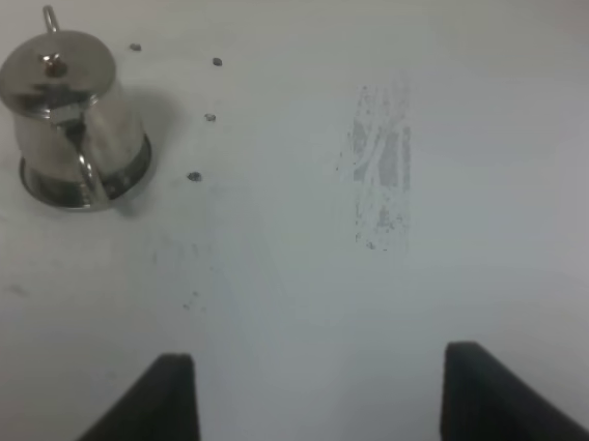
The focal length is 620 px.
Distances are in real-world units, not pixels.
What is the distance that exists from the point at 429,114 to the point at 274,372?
251 mm

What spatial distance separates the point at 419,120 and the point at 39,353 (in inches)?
12.77

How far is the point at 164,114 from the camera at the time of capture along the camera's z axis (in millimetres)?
502

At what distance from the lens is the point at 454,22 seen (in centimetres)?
57.8

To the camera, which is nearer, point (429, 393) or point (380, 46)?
point (429, 393)

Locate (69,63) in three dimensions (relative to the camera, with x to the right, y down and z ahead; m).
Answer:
(-0.139, -0.097, 0.388)

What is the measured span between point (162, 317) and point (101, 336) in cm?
3.8

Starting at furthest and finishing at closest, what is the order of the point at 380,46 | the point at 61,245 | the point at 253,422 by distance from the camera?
the point at 380,46 → the point at 61,245 → the point at 253,422

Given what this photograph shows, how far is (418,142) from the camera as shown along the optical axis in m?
0.488

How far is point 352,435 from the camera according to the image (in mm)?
353

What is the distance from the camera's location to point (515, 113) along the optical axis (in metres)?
0.507

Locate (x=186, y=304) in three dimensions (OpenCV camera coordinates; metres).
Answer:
(-0.070, 0.054, 0.402)

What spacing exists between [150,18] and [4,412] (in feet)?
1.210

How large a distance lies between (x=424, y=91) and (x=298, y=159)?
0.130 metres

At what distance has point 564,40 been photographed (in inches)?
22.13

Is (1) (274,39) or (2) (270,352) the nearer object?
(2) (270,352)

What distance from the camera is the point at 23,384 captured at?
14.51 inches

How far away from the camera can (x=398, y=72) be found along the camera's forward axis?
1.758 feet

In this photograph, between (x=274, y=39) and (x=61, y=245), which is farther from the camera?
(x=274, y=39)

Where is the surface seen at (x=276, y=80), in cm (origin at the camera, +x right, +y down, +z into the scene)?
(-1.5, -11.9, 52.8)

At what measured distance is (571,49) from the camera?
0.555m

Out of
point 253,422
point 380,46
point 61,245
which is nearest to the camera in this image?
point 253,422

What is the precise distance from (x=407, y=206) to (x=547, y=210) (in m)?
0.098
